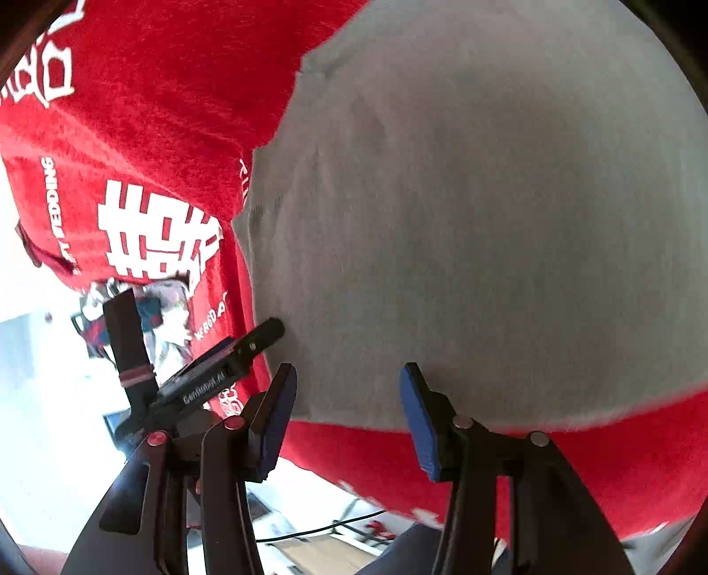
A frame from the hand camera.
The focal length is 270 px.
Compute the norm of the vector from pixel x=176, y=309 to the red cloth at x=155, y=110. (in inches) about 23.9 in
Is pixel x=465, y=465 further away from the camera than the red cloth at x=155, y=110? no
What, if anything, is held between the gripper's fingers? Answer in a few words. Nothing
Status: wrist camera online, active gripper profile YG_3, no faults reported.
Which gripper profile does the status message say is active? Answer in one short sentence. The active gripper profile is YG_3.
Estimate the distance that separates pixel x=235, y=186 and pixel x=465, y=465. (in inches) about 14.8 in
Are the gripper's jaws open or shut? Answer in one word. Open
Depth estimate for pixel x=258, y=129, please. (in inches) about 9.4 in
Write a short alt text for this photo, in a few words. Black gripper near grey and red fabric
